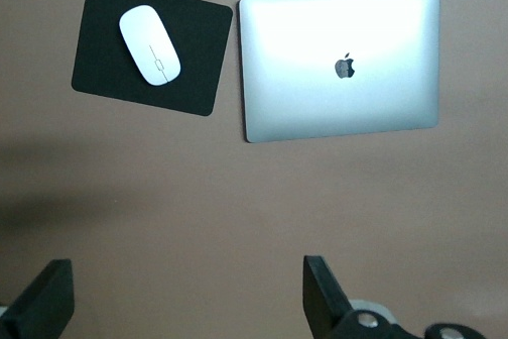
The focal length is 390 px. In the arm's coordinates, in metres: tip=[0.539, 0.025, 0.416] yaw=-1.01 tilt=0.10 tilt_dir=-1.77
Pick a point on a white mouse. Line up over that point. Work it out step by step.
White mouse: pixel (151, 45)
Going straight down, the gripper lands at: (188, 117)
Offset right in the image ≈ -0.048 m
Offset up in the image ≈ 0.104 m
Image right, in the arm's axes = (cos(yaw), sin(yaw)) = (cos(-1.01), sin(-1.01)) = (0.532, -0.847)
Image up, in the arm's axes = (-sin(yaw), cos(yaw)) = (0.847, 0.532)
Move = offset right · image right + offset up · image up = -0.048 · (0.532, -0.847) + 0.104 · (0.847, 0.532) = (0.063, 0.096) m
Goal = tip + move = (0.539, 0.025) + (0.063, 0.096) = (0.602, 0.121) m
Distance to move = √(0.063² + 0.096²) = 0.115 m
Lined up to begin with (within 0.02 m)? 0.115 ≥ 0.02, so no
